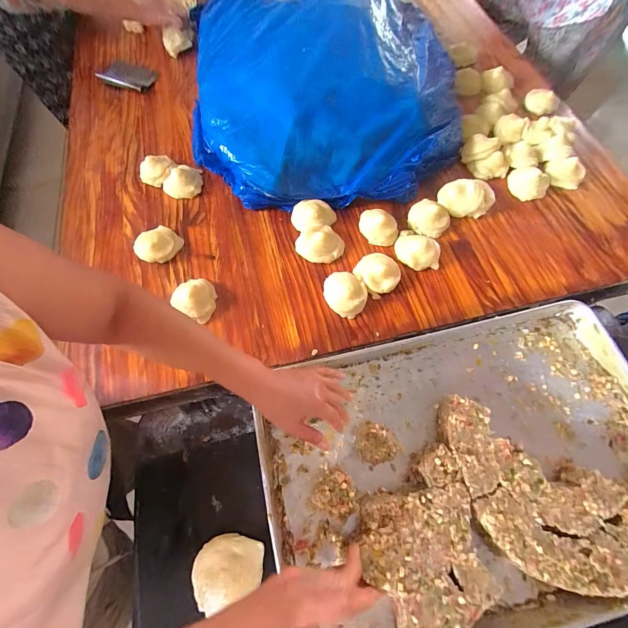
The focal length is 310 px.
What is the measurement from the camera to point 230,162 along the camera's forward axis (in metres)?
0.64

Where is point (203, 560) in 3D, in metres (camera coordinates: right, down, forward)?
(-0.158, 0.350, 0.443)

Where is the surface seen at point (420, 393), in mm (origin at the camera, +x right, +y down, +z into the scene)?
(184, 137, 540)

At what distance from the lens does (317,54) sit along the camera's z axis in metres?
0.61

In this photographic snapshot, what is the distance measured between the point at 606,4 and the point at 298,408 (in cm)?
145.7

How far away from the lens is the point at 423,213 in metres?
0.62

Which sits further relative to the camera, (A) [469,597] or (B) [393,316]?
(B) [393,316]

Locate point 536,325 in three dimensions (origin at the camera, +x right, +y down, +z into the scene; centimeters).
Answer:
(41.1, 1.9, 57.9)

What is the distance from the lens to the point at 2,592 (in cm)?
20.3

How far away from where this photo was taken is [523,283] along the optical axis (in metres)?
0.60

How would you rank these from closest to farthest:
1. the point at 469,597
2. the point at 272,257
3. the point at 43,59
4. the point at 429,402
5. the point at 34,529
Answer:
the point at 34,529 → the point at 469,597 → the point at 429,402 → the point at 272,257 → the point at 43,59

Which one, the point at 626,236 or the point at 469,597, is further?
the point at 626,236

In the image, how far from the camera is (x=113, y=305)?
33.5 centimetres

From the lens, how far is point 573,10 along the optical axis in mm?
971

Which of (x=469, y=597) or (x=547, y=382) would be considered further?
(x=547, y=382)

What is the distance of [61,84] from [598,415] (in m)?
1.63

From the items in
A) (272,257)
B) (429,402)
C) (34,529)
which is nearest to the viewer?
(34,529)

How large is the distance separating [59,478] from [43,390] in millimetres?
77

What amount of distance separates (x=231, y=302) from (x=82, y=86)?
0.77 meters

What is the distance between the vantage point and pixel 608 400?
524 millimetres

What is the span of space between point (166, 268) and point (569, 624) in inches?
31.32

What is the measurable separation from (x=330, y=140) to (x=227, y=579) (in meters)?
0.75

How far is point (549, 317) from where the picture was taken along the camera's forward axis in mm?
582
